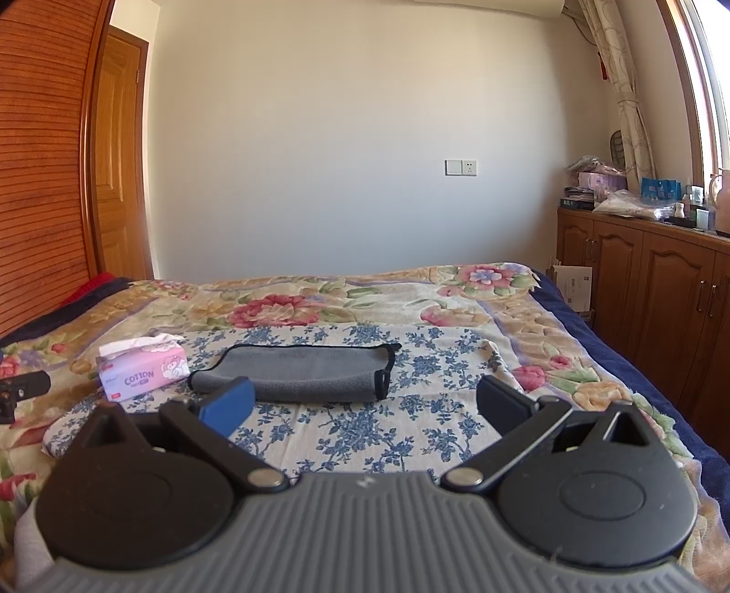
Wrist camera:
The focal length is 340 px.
As far as I can tell, pixel x=197, y=135 is 1694 millimeters from the camera.
The offset in depth of pixel x=240, y=267 relative to pixel x=368, y=377 is 1504 millimeters.
From the lens, pixel x=187, y=265 is about 1952 millimeters away.
